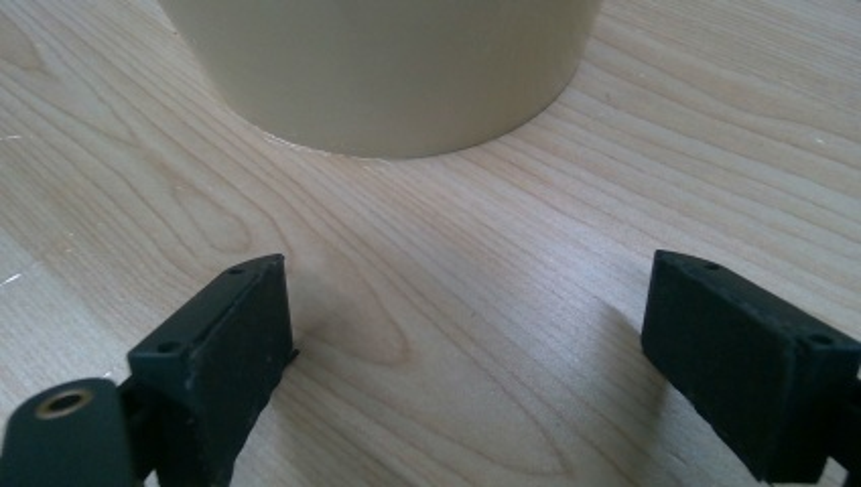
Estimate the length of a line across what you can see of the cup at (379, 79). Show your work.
Physical size ~ 10.4 cm
Endpoints: (212, 79), (569, 79)
Size in pixels = 569 - 212 = 357 px
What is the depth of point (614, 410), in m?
0.094
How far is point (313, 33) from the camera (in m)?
0.091
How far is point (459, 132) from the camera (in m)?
0.121
